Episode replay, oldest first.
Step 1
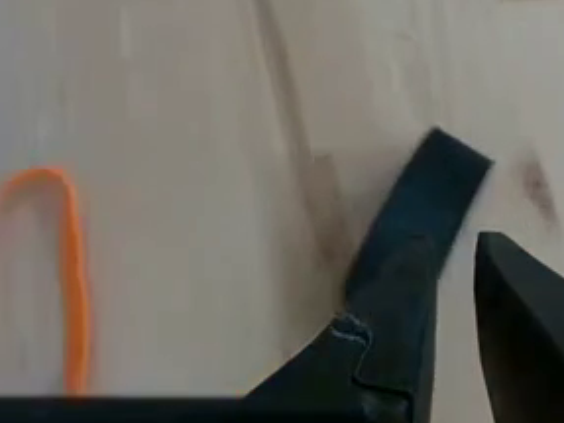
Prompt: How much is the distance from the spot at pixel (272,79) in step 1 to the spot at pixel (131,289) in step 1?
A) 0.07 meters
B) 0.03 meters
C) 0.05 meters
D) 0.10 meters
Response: A) 0.07 meters

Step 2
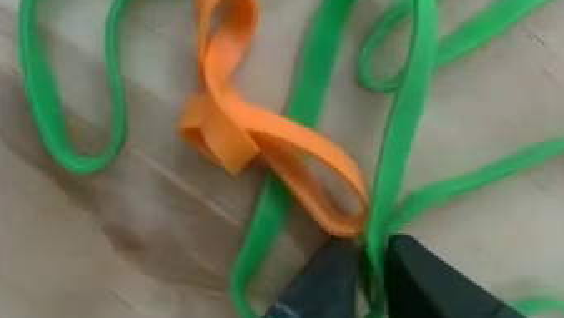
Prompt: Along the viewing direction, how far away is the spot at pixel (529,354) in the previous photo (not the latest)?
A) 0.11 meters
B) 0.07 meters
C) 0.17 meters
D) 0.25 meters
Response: B) 0.07 meters

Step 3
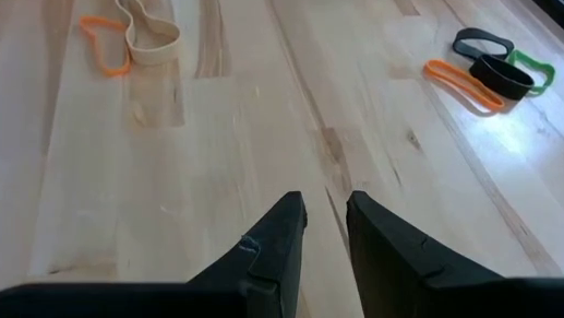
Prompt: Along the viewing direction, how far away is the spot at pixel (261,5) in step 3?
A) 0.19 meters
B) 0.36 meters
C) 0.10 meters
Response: B) 0.36 meters

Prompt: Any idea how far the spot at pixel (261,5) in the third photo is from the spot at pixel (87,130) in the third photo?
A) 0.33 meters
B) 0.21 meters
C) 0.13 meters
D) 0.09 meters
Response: B) 0.21 meters

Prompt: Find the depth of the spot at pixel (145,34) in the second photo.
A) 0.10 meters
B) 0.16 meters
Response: A) 0.10 meters

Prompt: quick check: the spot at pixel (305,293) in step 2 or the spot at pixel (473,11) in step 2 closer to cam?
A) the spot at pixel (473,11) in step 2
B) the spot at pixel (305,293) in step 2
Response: B) the spot at pixel (305,293) in step 2

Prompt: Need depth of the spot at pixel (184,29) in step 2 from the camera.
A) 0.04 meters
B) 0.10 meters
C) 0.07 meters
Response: B) 0.10 meters

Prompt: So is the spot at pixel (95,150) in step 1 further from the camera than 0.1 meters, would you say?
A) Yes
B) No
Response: A) Yes

